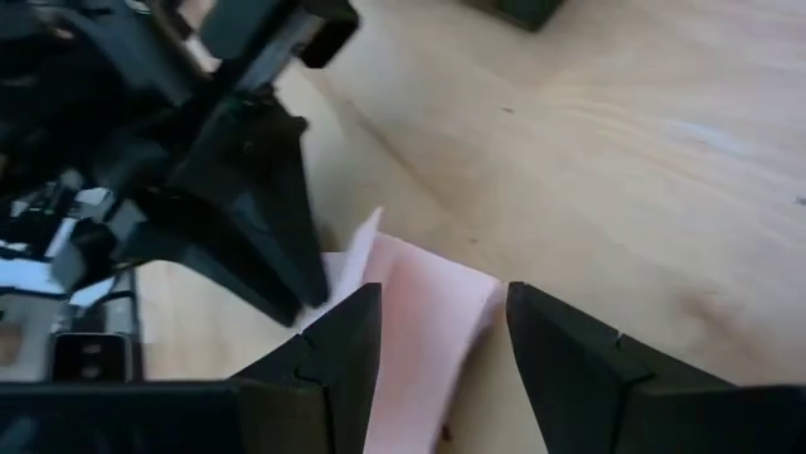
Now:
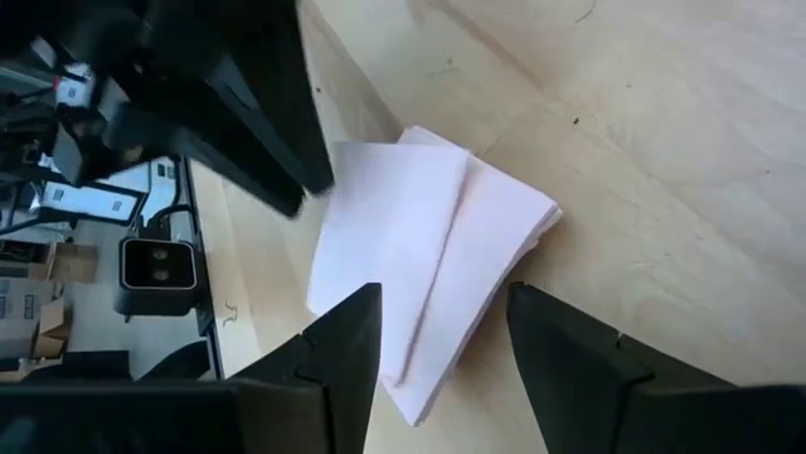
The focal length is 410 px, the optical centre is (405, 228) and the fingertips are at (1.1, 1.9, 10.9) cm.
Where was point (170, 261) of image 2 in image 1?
[102, 357]
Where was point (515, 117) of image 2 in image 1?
[427, 232]
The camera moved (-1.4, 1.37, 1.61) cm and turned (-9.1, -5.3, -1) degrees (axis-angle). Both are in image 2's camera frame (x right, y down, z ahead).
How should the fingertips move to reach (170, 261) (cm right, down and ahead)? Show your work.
Same point in image 1: (102, 357)
Lens distortion: small
Corrected for the turn = (102, 357) rotated by (9.1, 5.3, 1) degrees = (164, 278)
Shift in y = 278 - 261 = 17 px
Pixels from centre = 278 - 228 = 50 px
Depth = (focal length × move down - pixels from centre × move ahead) / shift = (410 × 1.37 - 50 × 1.61) / 17 = (561.7 - 80.5) / 17 = 481.2 / 17 = 28.3 cm
Right of the camera = (x - centre x) × depth / focal length = (170 - 405) × 28.3 / 410 = -16.2 cm
Down from the camera = (y - centre y) × depth / focal length = (261 - 228) × 28.3 / 410 = 2.3 cm
Offset = (right, down, depth) - fingertips = (-16.2, 2.3, 28.3) - (1.1, 1.9, 10.9) = (-17.3, 0.4, 17.4) cm
Between the fingers? no
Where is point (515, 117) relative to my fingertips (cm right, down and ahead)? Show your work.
Same point in image 1: (427, 232)
Lens distortion: small
Corrected for the turn = (427, 232) rotated by (9.1, 5.3, 1) degrees = (466, 167)
Shift in y = 167 - 117 = 50 px
Pixels from centre = 167 - 228 = -61 px
Depth = (focal length × move down - pixels from centre × move ahead) / shift = (410 × 1.37 - (-61) × 1.61) / 50 = (561.7 - (-98.21)) / 50 = 659.91 / 50 = 13.2 cm
Right of the camera = (x - centre x) × depth / focal length = (515 - 405) × 13.2 / 410 = 3.5 cm
Down from the camera = (y - centre y) × depth / focal length = (117 - 228) × 13.2 / 410 = -3.6 cm
Offset = (right, down, depth) - fingertips = (3.5, -3.6, 13.2) - (1.1, 1.9, 10.9) = (2.4, -5.5, 2.3) cm
Between the fingers? no
